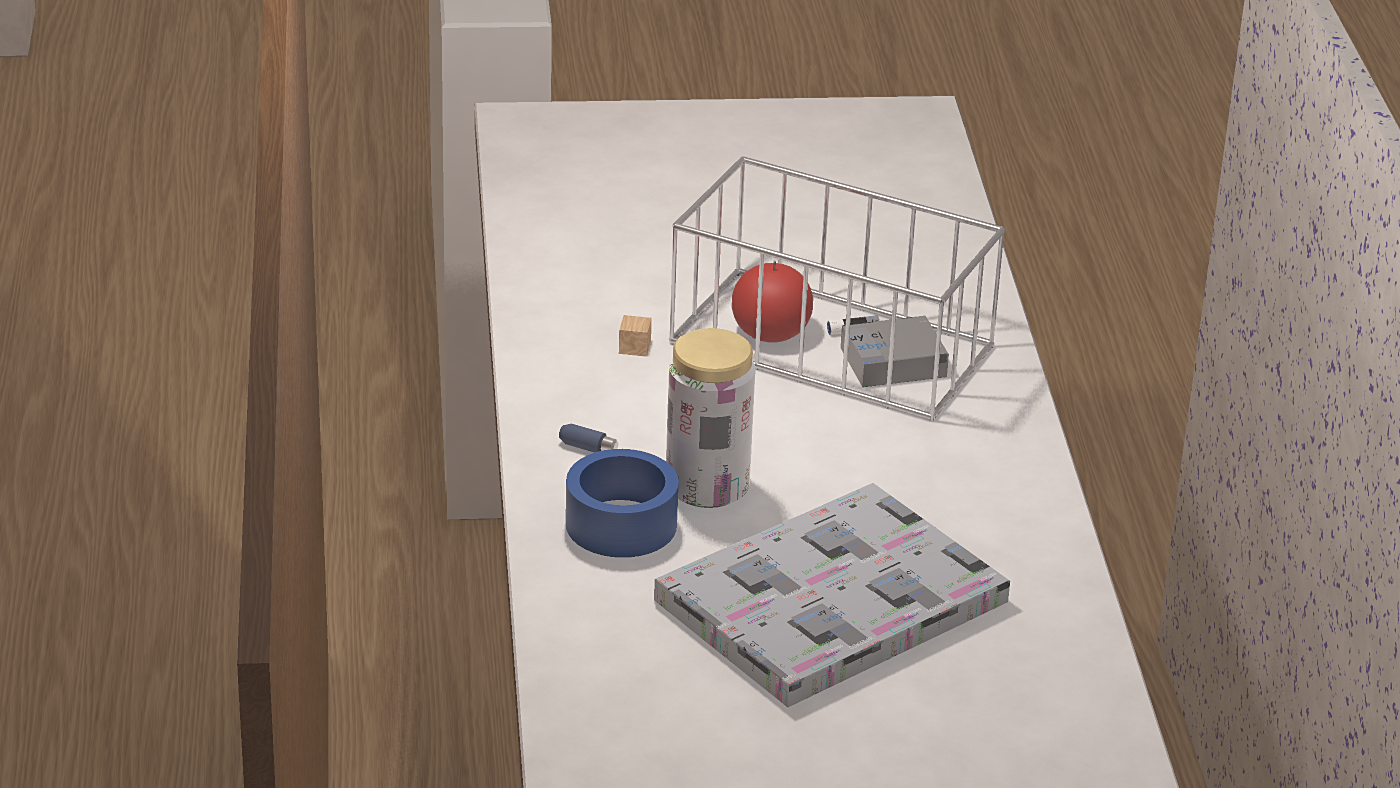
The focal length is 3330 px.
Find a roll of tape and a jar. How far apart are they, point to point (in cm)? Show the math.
Roll of tape: pixel (621, 521), depth ≈ 290.5 cm
Jar: pixel (711, 416), depth ≈ 293.2 cm
Difference across the image ≈ 12.0 cm
Depth difference = 293.2 - 290.5 = 2.7 cm
Total distance = √(difference across the image² + depth difference²) = √(12.0² + 2.7²) = 12.3 cm
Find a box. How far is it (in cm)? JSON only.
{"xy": [830, 593], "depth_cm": 285.2}
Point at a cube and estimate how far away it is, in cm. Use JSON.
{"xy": [635, 335], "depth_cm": 318.9}
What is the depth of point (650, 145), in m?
3.55
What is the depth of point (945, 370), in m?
3.18
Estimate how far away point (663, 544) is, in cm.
294.0
